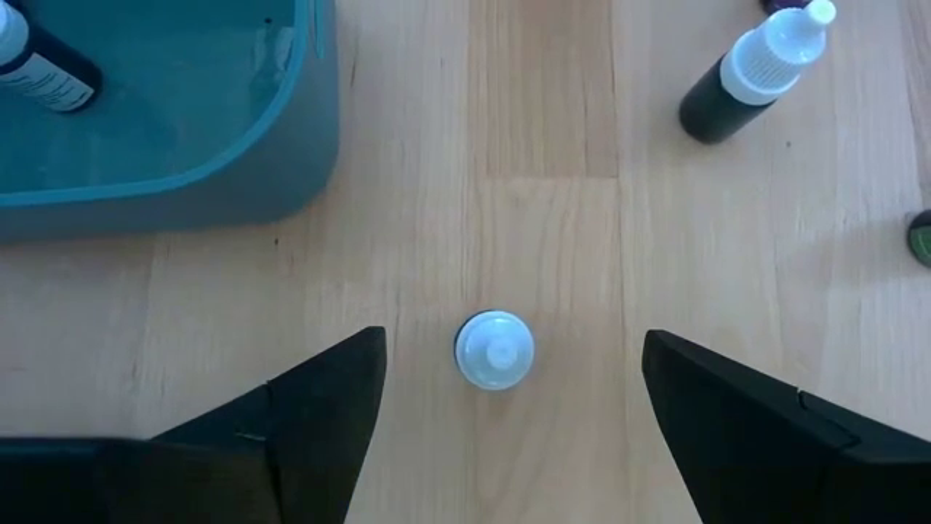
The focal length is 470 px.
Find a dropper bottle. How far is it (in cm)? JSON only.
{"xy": [754, 74], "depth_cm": 11.4}
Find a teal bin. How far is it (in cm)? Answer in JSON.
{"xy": [198, 147], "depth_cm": 14.3}
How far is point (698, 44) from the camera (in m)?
0.151
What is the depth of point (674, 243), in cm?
14.2
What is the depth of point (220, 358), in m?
0.136
